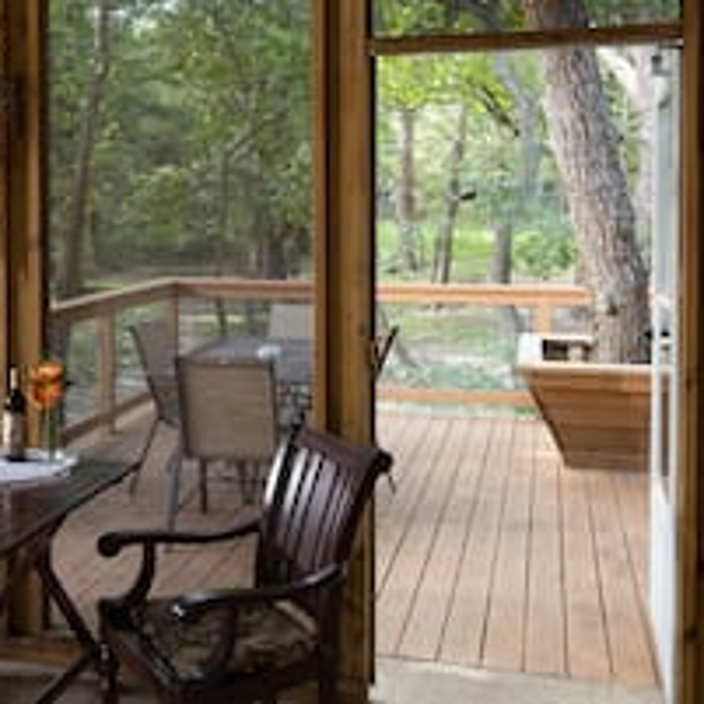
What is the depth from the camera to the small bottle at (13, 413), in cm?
351.4
